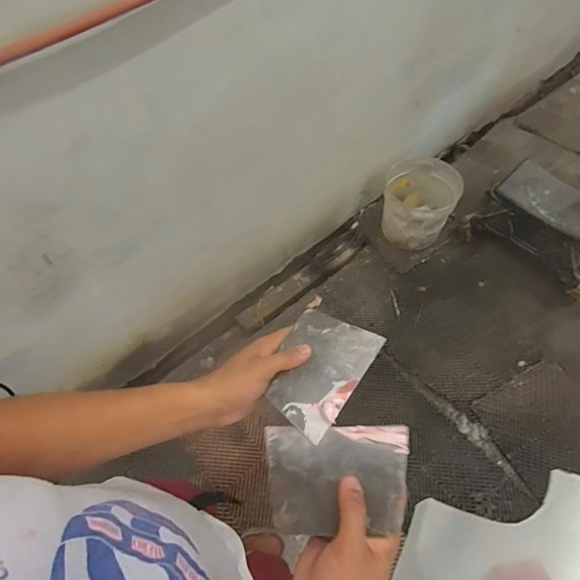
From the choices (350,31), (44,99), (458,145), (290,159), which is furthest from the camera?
(458,145)

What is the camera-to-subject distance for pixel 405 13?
1245 millimetres

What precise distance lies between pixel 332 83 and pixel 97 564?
4.132 ft

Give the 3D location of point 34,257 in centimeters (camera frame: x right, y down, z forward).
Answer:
(-58.3, -7.4, 91.2)

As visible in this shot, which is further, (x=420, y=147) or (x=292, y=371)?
(x=420, y=147)

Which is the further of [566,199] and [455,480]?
[566,199]

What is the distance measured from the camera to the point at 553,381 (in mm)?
1527

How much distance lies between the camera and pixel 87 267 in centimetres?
103.4

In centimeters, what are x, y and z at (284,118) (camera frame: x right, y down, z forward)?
(-1.6, -50.4, 117.3)

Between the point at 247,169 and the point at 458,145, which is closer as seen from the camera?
the point at 247,169

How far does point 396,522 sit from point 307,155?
1162 mm

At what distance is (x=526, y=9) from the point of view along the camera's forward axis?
5.387ft

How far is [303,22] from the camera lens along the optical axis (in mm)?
998

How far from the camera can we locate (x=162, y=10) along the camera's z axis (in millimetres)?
732

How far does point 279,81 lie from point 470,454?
4.519ft

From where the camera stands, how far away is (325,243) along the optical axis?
1.967 metres

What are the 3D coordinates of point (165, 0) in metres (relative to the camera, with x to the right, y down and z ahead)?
(-0.224, -0.519, 0.716)

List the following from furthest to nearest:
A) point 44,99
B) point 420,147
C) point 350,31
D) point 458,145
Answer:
point 458,145 > point 420,147 > point 350,31 > point 44,99

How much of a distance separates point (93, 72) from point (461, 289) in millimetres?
1546

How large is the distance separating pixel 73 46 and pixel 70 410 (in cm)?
64.1

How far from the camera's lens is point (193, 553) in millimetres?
407

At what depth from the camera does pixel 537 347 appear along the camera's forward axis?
157.6 cm

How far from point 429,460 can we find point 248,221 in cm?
106.7
